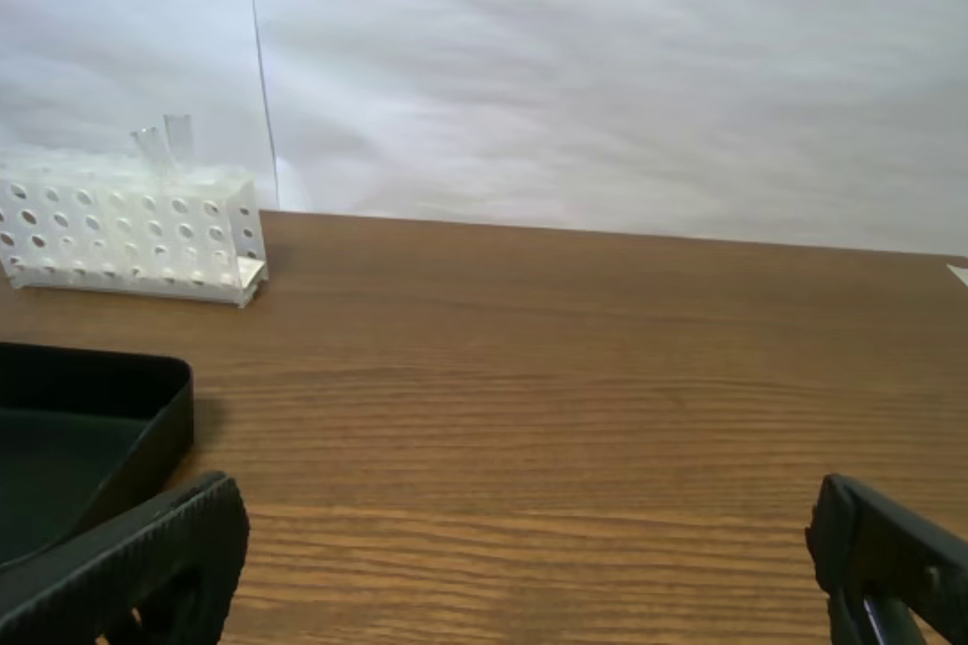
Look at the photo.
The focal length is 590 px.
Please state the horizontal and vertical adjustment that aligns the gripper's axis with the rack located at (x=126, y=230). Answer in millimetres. It's 295 millimetres left and 63 millimetres down.
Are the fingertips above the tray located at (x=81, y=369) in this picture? No.
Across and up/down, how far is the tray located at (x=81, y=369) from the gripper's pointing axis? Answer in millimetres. It's 251 millimetres left and 100 millimetres down in the gripper's frame.
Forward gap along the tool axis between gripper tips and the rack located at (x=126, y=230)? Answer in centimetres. 32.6 centimetres along the approach axis.
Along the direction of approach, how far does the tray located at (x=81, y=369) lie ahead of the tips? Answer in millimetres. I'd say 197 millimetres.
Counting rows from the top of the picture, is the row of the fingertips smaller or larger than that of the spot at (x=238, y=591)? The row number is smaller for the fingertips.
